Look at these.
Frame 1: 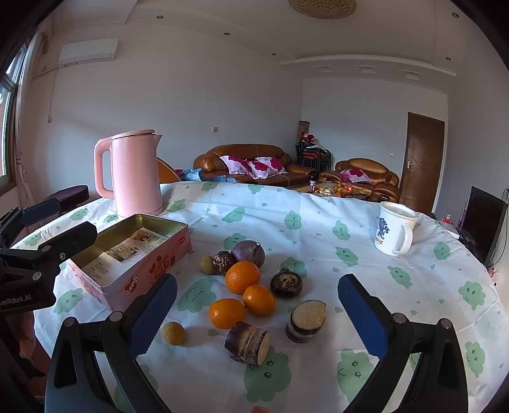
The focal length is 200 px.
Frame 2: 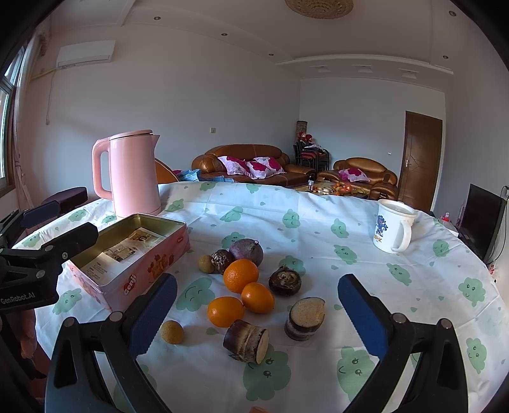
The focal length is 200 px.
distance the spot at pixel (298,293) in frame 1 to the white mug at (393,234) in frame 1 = 25 cm
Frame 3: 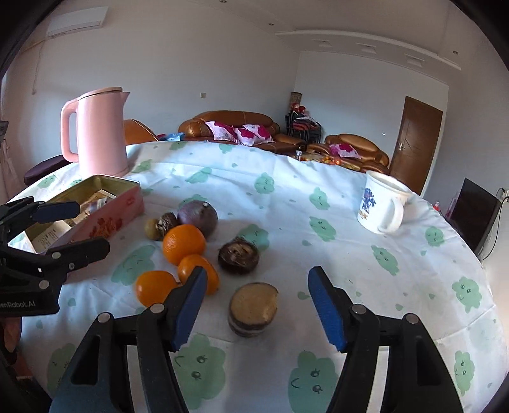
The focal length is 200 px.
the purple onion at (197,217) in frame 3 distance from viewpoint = 22 cm
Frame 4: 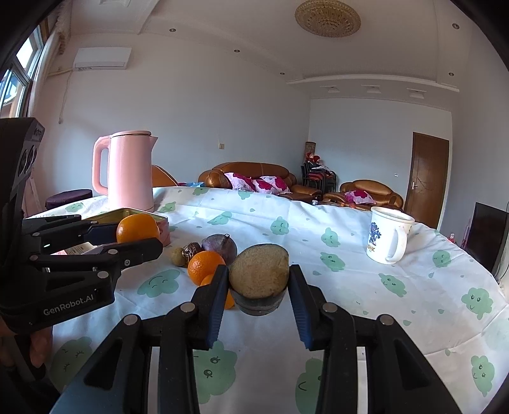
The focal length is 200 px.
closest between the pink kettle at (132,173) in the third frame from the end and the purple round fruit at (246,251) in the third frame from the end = The purple round fruit
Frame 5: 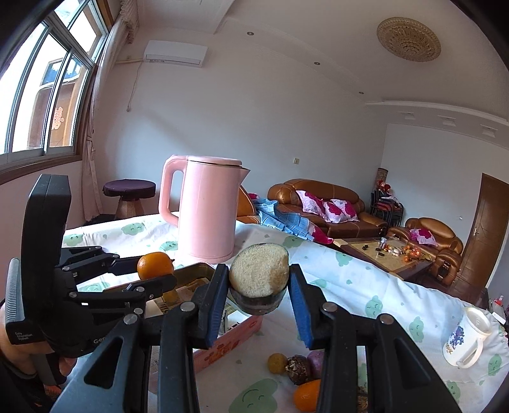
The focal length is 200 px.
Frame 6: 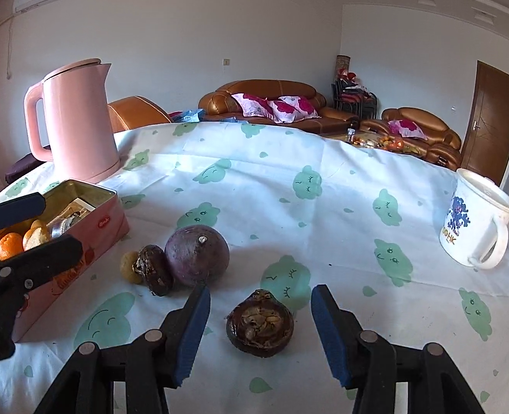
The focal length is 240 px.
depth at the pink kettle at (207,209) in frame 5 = 39 cm
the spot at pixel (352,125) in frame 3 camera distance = 345 cm
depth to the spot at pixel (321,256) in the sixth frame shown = 22 cm
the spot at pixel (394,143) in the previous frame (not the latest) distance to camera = 353 cm
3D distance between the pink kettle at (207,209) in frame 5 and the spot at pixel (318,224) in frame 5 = 200 cm
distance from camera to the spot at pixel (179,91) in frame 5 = 191 cm
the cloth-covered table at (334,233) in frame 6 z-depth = 25 cm
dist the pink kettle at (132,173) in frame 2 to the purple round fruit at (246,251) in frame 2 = 35 cm
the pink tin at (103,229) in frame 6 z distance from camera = 21 cm
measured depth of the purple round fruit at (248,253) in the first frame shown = 27 cm
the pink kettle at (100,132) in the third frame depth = 30 cm
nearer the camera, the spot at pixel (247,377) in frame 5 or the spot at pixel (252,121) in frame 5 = The spot at pixel (247,377) in frame 5
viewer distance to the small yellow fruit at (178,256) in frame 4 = 26 cm
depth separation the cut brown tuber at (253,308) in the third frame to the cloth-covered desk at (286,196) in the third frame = 26 cm
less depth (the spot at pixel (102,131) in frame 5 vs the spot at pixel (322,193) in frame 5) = The spot at pixel (102,131) in frame 5
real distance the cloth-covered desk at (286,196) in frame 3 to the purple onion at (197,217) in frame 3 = 22 cm
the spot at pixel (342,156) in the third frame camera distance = 298 cm
